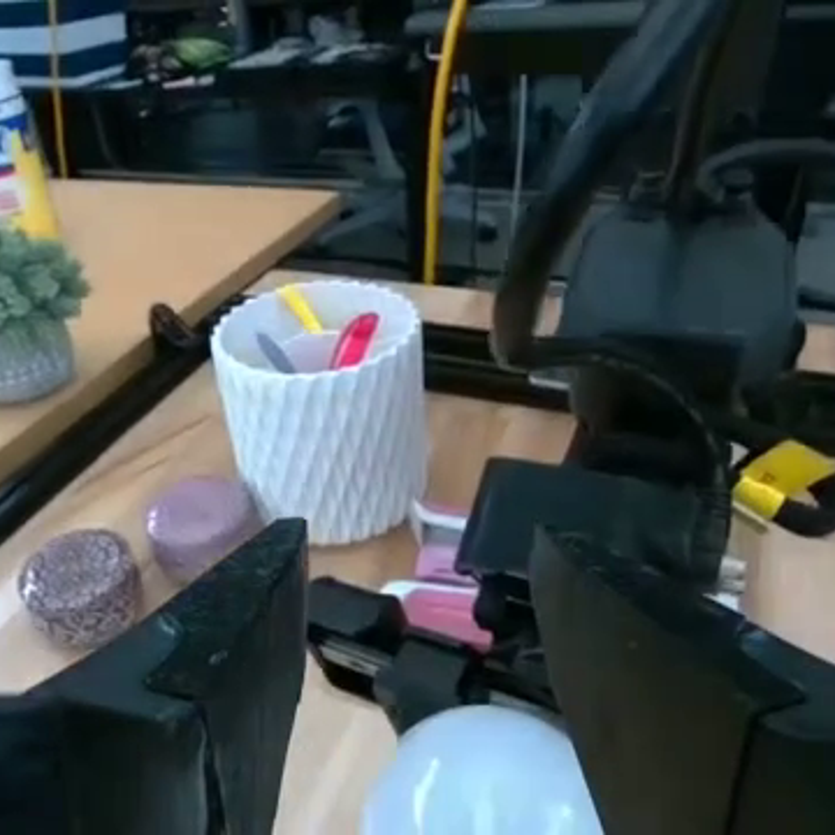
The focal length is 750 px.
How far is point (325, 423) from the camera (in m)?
0.40
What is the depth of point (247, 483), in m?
0.45
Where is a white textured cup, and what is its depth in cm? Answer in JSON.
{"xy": [325, 425], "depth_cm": 39.7}
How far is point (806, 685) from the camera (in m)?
0.06
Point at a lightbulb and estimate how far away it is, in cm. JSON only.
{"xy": [485, 778], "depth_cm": 15.7}
